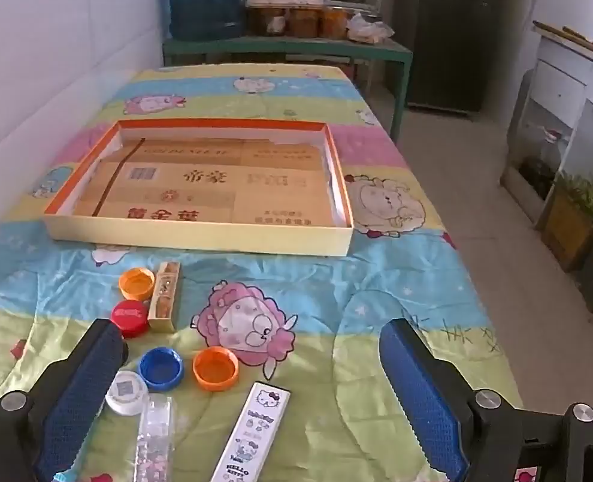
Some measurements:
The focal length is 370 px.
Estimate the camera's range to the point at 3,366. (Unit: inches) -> ~8.2 inches.
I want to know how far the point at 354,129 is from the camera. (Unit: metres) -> ~0.563 metres.
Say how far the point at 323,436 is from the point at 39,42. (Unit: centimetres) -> ~56.8 centimetres.
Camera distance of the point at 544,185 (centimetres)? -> ~128.8 centimetres.
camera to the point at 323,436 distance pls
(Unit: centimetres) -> ~21.4 centimetres.
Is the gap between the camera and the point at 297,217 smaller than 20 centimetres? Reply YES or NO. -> NO.
